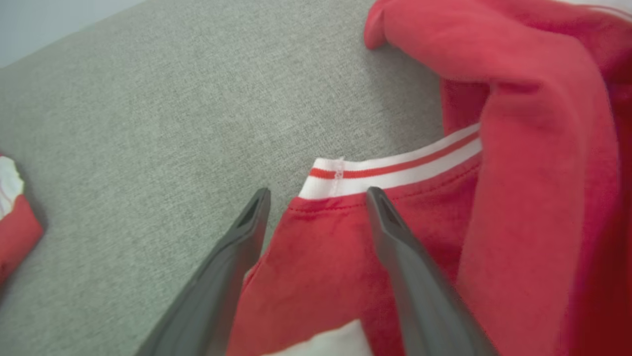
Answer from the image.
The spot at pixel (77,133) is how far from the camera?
About 13.6 cm.
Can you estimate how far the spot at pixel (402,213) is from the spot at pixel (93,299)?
About 14.6 cm.
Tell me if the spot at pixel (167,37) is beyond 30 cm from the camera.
No.
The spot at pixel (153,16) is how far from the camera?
About 17.8 cm.
